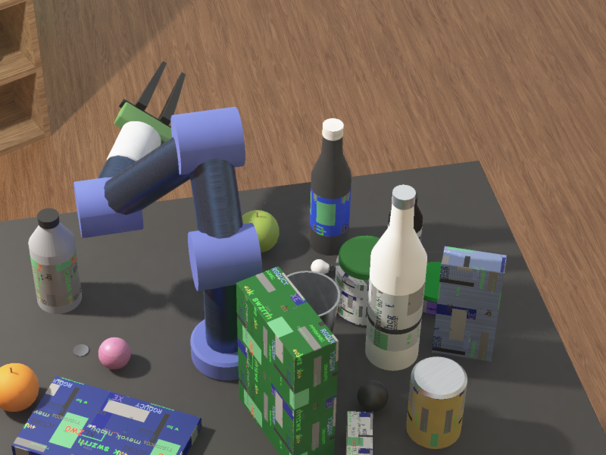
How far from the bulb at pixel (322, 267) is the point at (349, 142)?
1.43 m.
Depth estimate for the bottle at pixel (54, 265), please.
2.07 m.
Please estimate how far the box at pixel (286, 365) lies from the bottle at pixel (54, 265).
0.44 m.
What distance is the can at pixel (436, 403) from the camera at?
1.89 m.
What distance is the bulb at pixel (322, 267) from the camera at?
2.18 m.
